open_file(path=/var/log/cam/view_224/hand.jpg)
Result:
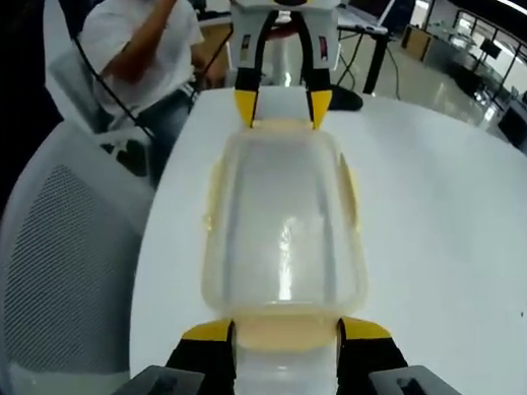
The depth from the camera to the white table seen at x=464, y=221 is 22 cm.
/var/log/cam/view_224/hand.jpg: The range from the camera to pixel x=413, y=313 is 17 cm.
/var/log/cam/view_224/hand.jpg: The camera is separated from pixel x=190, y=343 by 8 cm.
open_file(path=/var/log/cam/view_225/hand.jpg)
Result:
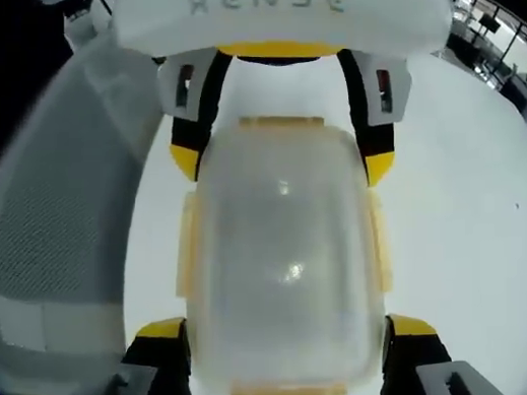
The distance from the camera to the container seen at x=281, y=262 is 11 cm.
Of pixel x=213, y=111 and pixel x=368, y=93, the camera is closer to pixel x=368, y=93.
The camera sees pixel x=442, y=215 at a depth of 18 cm.
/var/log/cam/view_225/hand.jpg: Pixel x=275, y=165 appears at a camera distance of 14 cm.
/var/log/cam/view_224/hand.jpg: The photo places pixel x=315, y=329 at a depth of 10 cm.
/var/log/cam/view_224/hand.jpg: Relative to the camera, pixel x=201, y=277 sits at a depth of 20 cm.
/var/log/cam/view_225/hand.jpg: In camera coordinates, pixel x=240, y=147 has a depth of 14 cm.
